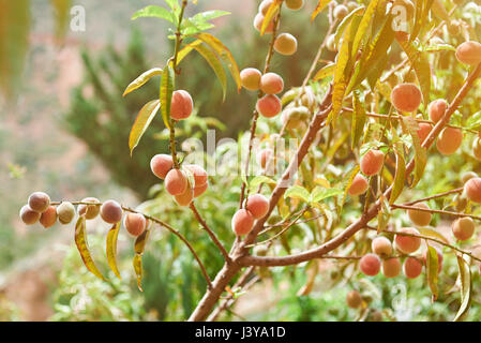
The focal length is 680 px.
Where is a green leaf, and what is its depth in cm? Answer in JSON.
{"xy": [464, 288], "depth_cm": 115.8}
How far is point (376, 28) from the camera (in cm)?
99.1
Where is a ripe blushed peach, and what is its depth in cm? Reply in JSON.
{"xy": [406, 98], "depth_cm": 108.8}
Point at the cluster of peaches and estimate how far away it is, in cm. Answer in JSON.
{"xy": [85, 209], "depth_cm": 115.4}
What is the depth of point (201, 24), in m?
1.053
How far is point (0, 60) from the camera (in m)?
0.612
